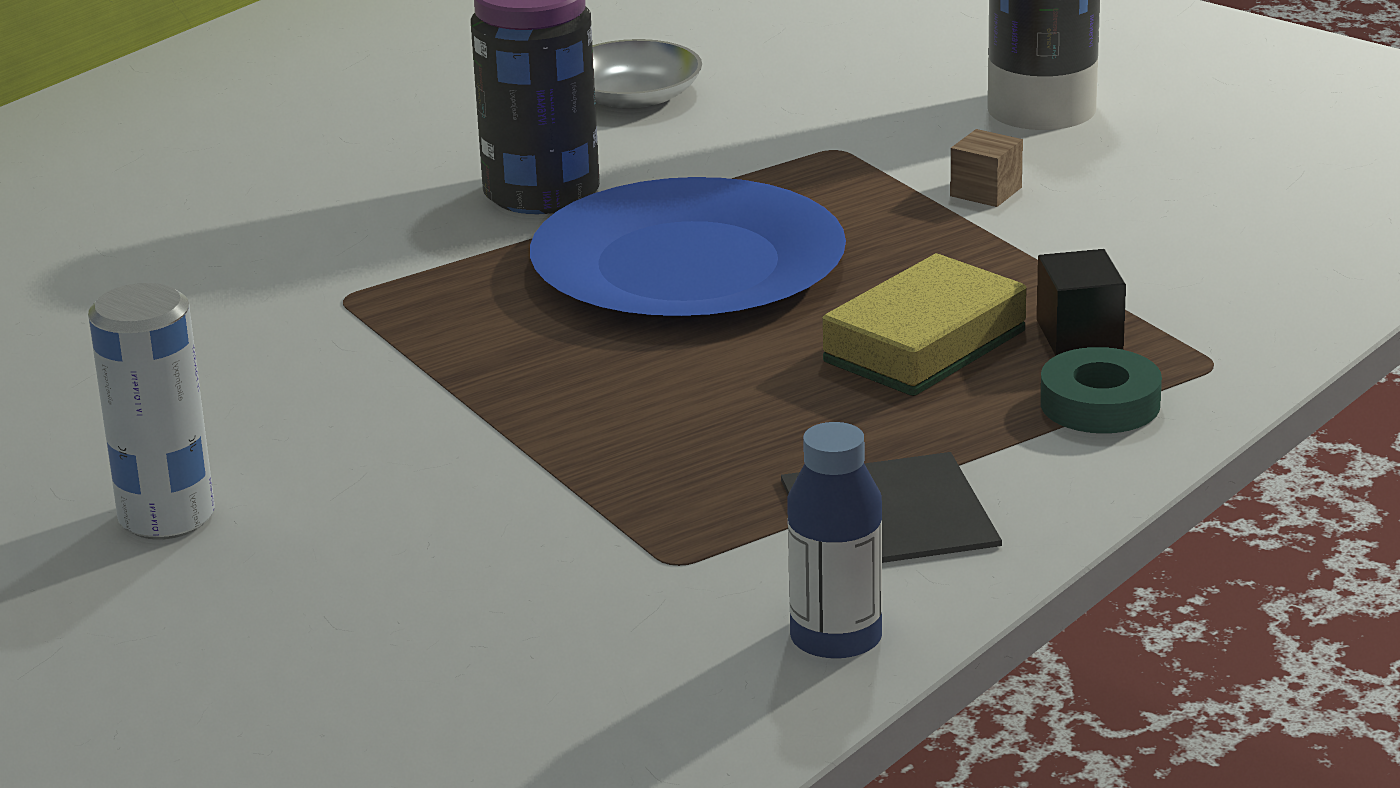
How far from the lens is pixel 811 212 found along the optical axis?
1.952 m

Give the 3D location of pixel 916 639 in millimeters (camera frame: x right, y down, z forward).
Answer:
(110, 125, 1540)

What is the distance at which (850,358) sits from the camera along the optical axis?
70.26 inches

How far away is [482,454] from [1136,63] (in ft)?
2.295

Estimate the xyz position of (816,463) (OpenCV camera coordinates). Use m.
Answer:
(0.057, 0.034, 1.486)

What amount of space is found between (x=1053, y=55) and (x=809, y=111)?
0.180 meters

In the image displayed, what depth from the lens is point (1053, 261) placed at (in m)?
1.810

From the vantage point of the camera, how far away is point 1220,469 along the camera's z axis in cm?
168.4

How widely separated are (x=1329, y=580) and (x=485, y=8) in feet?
3.871

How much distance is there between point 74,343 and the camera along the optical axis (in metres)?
1.857

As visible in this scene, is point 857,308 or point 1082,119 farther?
point 1082,119

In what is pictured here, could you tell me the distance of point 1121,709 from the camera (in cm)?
260.9

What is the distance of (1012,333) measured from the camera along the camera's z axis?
1.818m

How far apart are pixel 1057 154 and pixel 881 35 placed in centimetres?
24.8

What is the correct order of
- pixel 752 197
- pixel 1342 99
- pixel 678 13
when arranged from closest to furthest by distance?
pixel 752 197 < pixel 1342 99 < pixel 678 13

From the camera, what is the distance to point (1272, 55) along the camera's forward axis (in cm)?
219.6

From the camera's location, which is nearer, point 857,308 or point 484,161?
point 857,308
